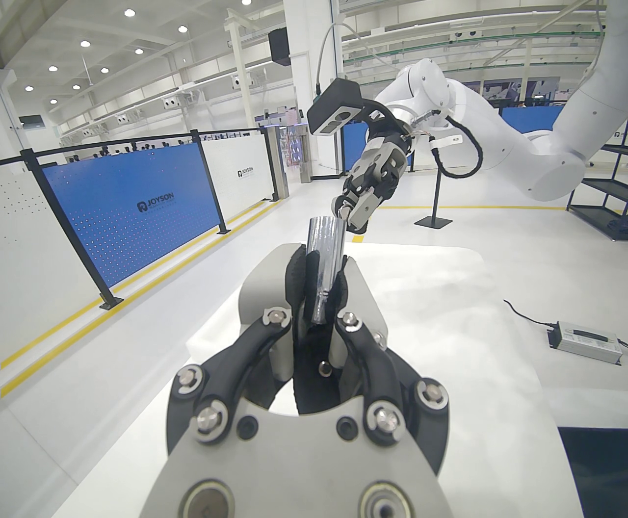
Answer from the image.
### the shiny chrome cylinder, width
(in cm)
1.5 cm

### How far does the shiny chrome cylinder lie from the point of view of this shot?
(A) 11.6 cm
(B) 8.2 cm
(A) 11.6 cm

### Need to know how long the shiny chrome cylinder is before moving on.
(A) 3.1 cm
(B) 5.2 cm
(B) 5.2 cm

